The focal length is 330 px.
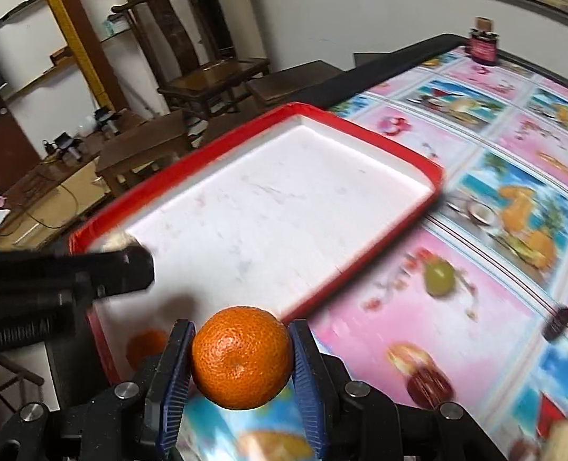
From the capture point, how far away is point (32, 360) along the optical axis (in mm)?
1041

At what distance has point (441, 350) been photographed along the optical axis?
7.20 inches

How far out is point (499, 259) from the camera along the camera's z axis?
8.57 inches

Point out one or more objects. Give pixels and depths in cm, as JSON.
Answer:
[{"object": "orange", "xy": [240, 357], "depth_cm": 9.6}, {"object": "tray", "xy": [357, 262], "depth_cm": 21.1}]

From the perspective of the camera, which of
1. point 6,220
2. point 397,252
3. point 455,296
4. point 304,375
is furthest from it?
point 6,220

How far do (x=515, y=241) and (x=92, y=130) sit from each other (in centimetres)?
201.6

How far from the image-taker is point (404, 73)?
46.4cm

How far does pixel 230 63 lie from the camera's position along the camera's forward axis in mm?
1508

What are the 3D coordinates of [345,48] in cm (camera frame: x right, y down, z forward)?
(36.5, -99.4, 157.1)

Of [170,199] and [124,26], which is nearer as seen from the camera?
[170,199]

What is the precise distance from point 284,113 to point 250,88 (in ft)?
3.281

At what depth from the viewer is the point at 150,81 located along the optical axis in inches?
69.62

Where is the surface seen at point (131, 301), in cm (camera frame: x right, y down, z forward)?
(-12.5, 5.9, 24.3)

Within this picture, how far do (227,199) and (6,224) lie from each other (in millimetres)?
1641

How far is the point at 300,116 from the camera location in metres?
0.375

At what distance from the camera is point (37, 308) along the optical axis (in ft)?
0.326

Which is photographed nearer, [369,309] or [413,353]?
[413,353]

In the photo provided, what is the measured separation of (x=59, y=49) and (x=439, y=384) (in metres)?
2.117
